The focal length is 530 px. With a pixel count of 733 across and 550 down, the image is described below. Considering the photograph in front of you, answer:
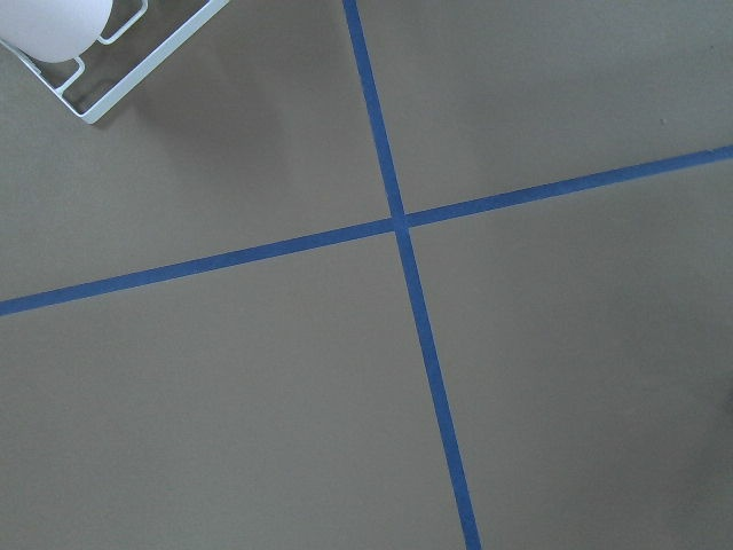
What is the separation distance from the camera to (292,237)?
38.5 cm

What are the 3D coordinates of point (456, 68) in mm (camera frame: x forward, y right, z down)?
(394, 66, -155)

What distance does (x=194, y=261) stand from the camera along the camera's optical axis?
383 millimetres

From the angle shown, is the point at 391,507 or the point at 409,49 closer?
the point at 391,507

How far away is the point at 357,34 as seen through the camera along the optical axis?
0.40m

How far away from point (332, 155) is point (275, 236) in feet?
0.24

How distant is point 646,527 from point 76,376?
1.358ft

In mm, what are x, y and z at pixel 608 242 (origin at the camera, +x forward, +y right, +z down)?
(384, 174, -26)

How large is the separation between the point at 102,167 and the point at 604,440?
409mm

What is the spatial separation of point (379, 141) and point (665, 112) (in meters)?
0.21

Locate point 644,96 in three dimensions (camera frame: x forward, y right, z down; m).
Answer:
(0.393, 0.205, -0.134)

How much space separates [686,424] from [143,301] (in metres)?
0.39

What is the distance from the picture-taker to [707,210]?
15.20 inches

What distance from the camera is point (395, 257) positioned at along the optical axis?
38.3 cm

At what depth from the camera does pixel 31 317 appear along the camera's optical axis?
38.0 cm

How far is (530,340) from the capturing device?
0.38 m

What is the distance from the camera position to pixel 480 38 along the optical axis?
1.299 ft

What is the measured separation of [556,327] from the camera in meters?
0.38

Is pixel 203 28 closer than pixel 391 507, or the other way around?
pixel 391 507

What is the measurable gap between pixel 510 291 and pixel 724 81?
22.6cm
